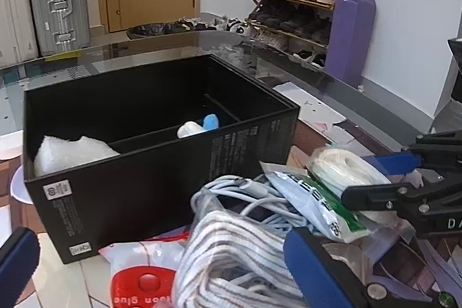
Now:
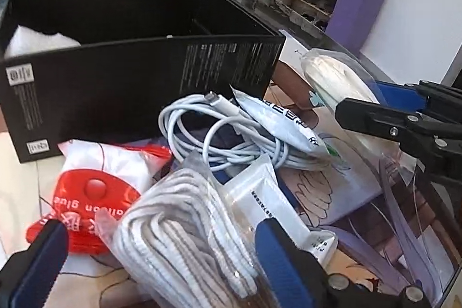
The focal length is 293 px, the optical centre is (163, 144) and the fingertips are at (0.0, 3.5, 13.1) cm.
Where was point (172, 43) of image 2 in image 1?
[198, 139]
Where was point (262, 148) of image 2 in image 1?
[291, 222]
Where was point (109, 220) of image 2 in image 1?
[168, 306]
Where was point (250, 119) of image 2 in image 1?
[278, 196]
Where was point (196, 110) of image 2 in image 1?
[227, 195]
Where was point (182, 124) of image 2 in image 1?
[214, 204]
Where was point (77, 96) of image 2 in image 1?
[113, 200]
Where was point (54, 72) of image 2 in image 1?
[90, 183]
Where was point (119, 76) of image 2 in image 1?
[151, 178]
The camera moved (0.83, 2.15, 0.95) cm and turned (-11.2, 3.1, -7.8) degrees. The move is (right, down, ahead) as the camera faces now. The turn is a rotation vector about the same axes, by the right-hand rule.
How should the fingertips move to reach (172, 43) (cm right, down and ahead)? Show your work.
Match in image 1: (198, 139)
Lens distortion: too large to triangulate
Depth ≈ 14.7 cm
Right of the camera ≈ 0.5 cm
Down from the camera ≈ -5.3 cm
From the fingertips = (right, down, depth) − fingertips = (0.5, -5.3, 14.7) − (0.0, 3.5, 13.1) = (0.5, -8.8, 1.6) cm
If I closed now, would that point be between the fingertips? no
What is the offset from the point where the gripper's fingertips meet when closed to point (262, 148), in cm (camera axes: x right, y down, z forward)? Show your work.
Match in image 1: (291, 222)
Lens distortion: too large to triangulate
Depth ≈ 16.2 cm
Right of the camera ≈ 5.7 cm
Down from the camera ≈ 0.2 cm
From the fingertips = (right, down, depth) − fingertips = (5.7, 0.2, 16.2) − (0.0, 3.5, 13.1) = (5.7, -3.3, 3.1) cm
If I closed now, would that point be between the fingertips? no
